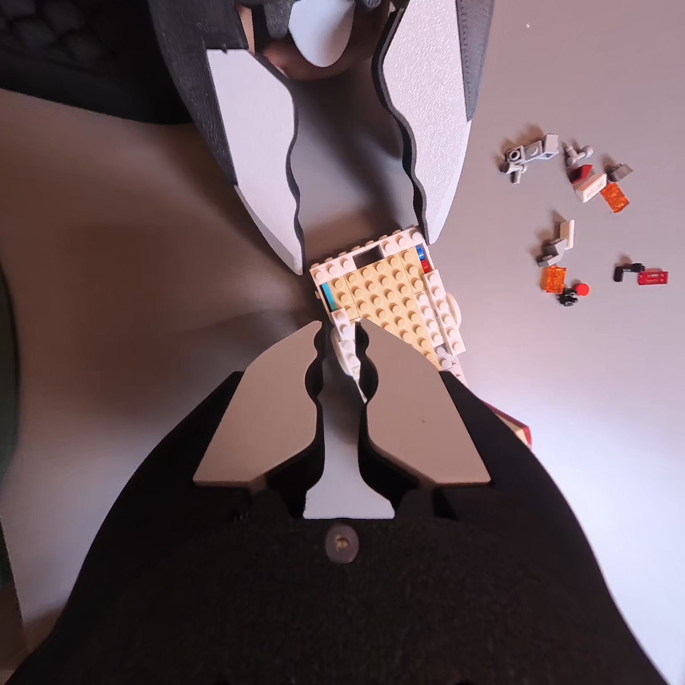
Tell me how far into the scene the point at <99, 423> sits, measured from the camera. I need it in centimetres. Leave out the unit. 17.6
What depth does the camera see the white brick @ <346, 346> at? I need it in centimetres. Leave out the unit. 15.6
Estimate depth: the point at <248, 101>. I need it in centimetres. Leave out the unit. 10.3
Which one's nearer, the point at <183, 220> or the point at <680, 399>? point at <183, 220>
